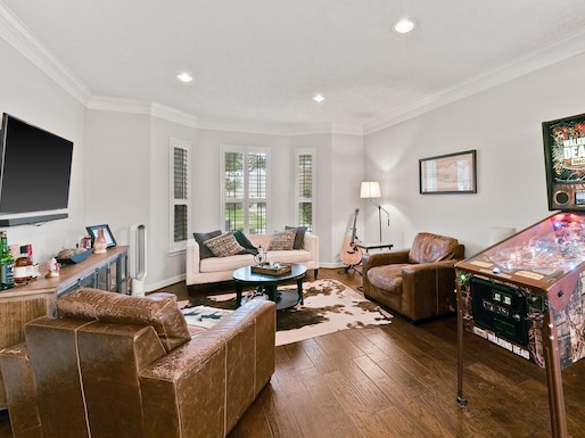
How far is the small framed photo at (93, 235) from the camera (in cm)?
358.6
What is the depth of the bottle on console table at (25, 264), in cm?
205.3
